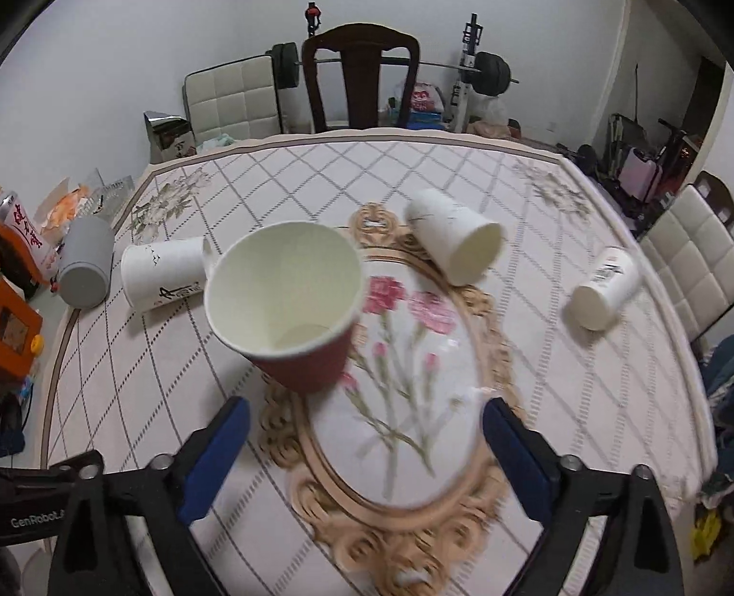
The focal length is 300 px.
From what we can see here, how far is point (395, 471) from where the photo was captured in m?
0.187

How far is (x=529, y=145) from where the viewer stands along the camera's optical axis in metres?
2.082

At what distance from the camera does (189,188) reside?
1.300ft

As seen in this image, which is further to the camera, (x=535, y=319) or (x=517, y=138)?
(x=517, y=138)

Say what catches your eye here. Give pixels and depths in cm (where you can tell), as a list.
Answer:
- chair (360, 73): 84.4 cm
- red ribbed paper cup (290, 308)

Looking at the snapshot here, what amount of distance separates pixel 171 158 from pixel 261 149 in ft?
1.918

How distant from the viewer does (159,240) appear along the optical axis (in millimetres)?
329

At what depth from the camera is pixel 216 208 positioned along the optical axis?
0.360 meters

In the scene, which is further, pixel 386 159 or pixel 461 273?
pixel 386 159

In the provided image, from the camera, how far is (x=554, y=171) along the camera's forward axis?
464 mm

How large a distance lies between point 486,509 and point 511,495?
0.077 feet

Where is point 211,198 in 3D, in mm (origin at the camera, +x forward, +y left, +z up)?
(373, 225, 148)

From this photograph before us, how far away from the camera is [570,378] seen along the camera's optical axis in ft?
0.746

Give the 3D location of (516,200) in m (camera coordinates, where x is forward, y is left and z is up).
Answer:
(0.383, -0.221, 0.147)

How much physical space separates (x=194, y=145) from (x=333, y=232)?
0.980m

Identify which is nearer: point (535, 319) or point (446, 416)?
point (446, 416)

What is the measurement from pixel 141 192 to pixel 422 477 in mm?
612

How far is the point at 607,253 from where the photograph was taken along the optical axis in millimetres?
254
